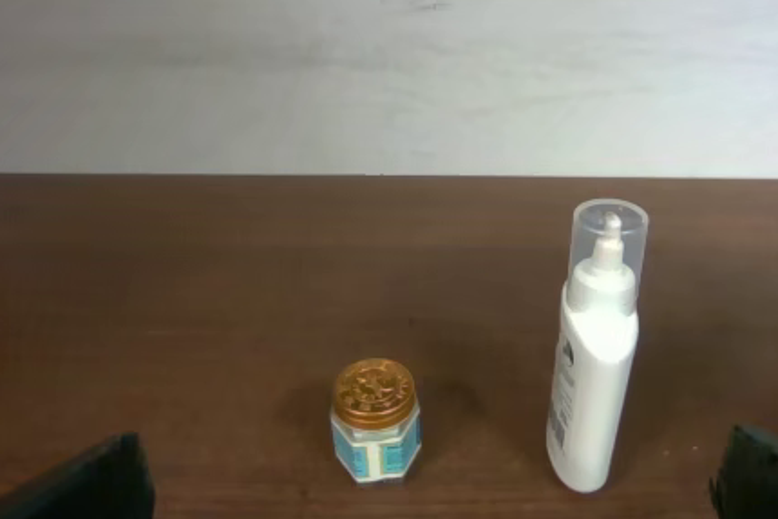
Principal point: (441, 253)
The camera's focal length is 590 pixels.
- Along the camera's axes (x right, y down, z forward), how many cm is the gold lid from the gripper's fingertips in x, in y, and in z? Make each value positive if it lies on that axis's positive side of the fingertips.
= (-2.9, 3.4, 17.9)
